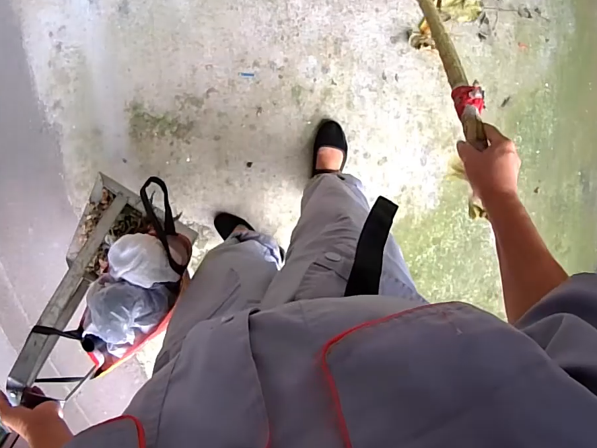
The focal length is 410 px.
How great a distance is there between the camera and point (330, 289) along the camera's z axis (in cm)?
37.4

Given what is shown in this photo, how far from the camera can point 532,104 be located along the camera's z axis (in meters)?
1.052

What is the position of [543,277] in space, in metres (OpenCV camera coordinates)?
(0.234, 0.045, 0.332)

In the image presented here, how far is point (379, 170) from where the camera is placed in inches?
45.24

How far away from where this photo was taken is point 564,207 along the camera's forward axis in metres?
1.177

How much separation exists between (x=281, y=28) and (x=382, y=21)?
272 mm

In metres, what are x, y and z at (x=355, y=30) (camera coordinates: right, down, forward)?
(0.165, -0.520, 0.999)

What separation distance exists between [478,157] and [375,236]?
0.537 ft

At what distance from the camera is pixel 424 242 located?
1238mm

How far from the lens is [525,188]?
1.154 metres

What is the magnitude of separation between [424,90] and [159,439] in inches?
42.77

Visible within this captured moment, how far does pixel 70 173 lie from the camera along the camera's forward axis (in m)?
1.143

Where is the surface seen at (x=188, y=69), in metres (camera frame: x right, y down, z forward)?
(-0.293, -0.432, 1.039)

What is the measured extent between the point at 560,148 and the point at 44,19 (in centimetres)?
166.7

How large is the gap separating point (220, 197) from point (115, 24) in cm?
61.1

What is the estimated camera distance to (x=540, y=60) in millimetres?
995

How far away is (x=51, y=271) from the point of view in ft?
3.777
